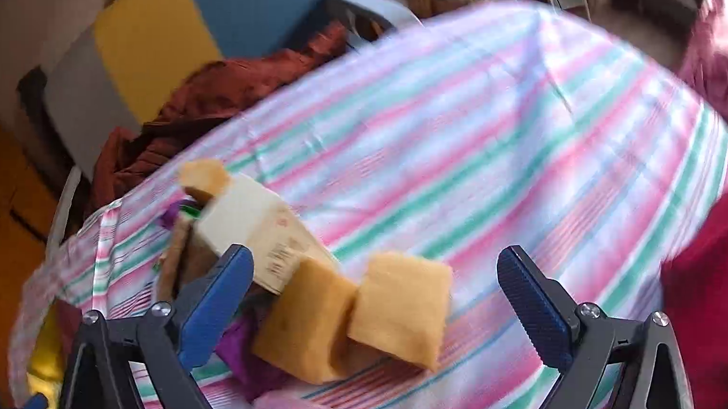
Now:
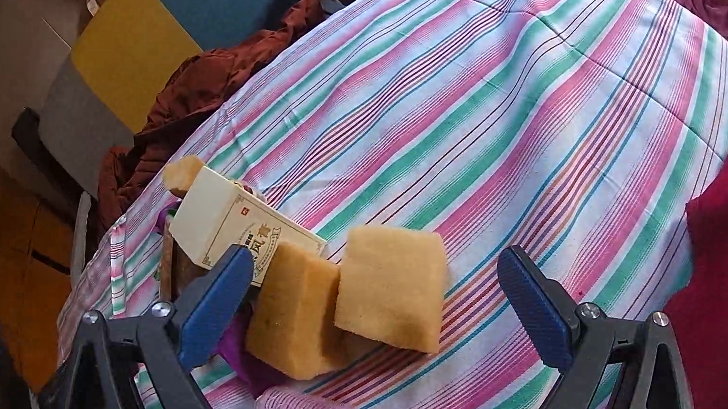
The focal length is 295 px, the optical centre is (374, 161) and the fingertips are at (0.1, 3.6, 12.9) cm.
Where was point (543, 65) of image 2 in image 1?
[551, 132]
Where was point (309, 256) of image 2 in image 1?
[334, 272]
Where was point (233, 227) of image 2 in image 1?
[268, 236]
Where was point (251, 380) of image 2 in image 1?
[250, 382]
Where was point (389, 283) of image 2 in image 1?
[403, 303]
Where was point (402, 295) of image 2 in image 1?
[414, 314]
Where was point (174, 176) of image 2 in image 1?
[190, 175]
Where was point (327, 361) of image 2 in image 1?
[333, 370]
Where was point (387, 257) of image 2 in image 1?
[403, 281]
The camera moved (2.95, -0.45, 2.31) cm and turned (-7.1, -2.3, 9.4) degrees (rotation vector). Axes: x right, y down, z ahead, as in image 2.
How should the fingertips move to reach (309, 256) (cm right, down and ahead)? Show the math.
In image 1: (334, 272)
Lens distortion: small
Without the rotation = (334, 272) rotated by (7.1, 2.3, -9.4) degrees = (362, 236)
Disparity in x = 362 - 309 = 53 px
Pixels from centre = 362 - 374 = -12 px
Depth = (focal length × move right - pixels from centre × move ahead) / disparity = (295 × 2.95 - (-12) × 2.31) / 53 = (870.25 - (-27.72)) / 53 = 897.97 / 53 = 16.9 cm
Right of the camera ≈ -3.9 cm
Down from the camera ≈ 5.7 cm
From the fingertips = (right, down, depth) - fingertips = (-3.9, 5.7, 16.9) - (0.1, 3.6, 12.9) = (-4.0, 2.1, 4.0) cm
Between the fingers? no
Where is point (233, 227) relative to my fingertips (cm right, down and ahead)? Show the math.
In image 1: (268, 236)
Lens distortion: too large to triangulate
Depth ≈ 15.1 cm
Right of the camera ≈ -8.0 cm
Down from the camera ≈ 3.7 cm
From the fingertips = (right, down, depth) - fingertips = (-8.0, 3.7, 15.1) - (0.1, 3.6, 12.9) = (-8.1, 0.1, 2.2) cm
Between the fingers? no
